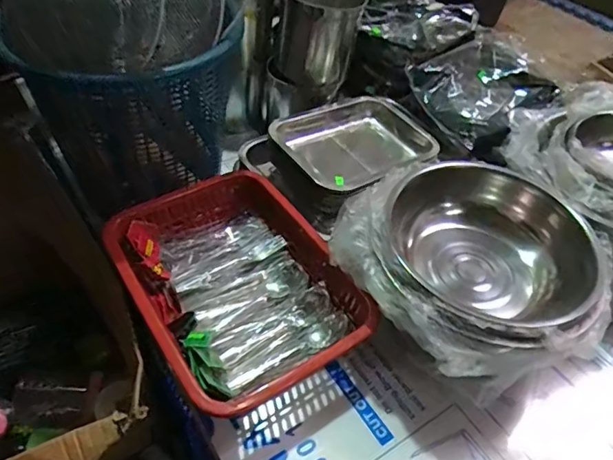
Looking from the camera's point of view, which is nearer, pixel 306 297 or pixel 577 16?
pixel 306 297

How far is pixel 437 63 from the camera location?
91.8 cm

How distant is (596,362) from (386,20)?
72.3 cm

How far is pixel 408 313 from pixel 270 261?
240 millimetres

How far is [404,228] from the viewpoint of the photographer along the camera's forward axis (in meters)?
0.652

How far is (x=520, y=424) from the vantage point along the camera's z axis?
2.021 ft

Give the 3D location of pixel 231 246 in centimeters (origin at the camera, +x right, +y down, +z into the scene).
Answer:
(-11.0, 2.5, 73.1)

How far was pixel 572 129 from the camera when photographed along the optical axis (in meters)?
0.738

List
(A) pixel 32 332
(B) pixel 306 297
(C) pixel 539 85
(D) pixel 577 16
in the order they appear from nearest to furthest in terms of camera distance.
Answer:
(B) pixel 306 297 → (C) pixel 539 85 → (A) pixel 32 332 → (D) pixel 577 16

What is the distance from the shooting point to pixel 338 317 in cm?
64.7

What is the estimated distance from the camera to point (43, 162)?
33.24 inches

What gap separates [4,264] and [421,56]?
2.890 ft

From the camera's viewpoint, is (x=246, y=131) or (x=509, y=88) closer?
(x=509, y=88)

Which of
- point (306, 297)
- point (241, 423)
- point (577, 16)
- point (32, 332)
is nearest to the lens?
point (241, 423)

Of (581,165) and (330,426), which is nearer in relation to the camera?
(330,426)

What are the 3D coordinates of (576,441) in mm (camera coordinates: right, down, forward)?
(330, 258, 612)

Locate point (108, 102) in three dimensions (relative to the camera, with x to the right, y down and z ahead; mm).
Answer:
(-246, -159, 622)

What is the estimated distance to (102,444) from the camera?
0.583 m

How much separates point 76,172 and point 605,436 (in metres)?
0.950

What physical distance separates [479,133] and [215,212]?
0.453m

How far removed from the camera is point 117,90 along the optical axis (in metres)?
0.585

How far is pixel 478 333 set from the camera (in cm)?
53.3

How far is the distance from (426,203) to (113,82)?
1.373 feet
